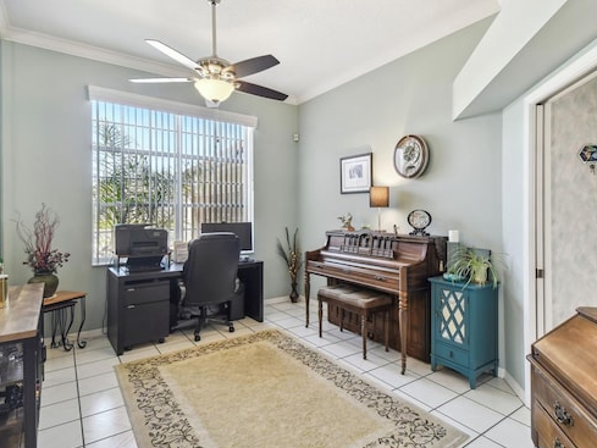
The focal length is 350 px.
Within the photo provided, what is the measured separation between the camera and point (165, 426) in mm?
2254

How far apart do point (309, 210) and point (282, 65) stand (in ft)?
6.62

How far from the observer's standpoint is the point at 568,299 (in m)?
2.51

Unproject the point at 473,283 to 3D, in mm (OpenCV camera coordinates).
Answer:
(1409, 480, 2723)

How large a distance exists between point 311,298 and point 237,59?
3.32 m

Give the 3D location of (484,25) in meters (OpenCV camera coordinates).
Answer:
(1.58, -1.69, 2.83)

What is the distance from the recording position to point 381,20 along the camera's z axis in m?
3.12

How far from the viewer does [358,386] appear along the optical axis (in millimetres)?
2697

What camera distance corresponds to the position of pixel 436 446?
6.49 ft

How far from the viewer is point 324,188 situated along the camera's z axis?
16.0ft

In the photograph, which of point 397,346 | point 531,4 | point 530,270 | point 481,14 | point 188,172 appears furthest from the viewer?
point 188,172

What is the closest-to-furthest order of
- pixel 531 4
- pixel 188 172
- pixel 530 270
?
pixel 531 4
pixel 530 270
pixel 188 172

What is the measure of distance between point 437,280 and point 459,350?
0.57 metres

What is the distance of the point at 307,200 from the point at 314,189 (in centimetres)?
25

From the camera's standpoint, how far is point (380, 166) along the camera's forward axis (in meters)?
3.97

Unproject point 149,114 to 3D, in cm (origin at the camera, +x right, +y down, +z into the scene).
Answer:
(-179, -134, 429)

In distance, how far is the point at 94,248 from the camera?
4015mm

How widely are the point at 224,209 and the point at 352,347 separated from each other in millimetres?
2555

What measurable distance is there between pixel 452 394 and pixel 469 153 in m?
2.01

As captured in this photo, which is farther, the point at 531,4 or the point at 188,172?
the point at 188,172

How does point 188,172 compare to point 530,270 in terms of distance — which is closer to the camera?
point 530,270

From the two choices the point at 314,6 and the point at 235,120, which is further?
the point at 235,120

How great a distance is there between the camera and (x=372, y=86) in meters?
4.05
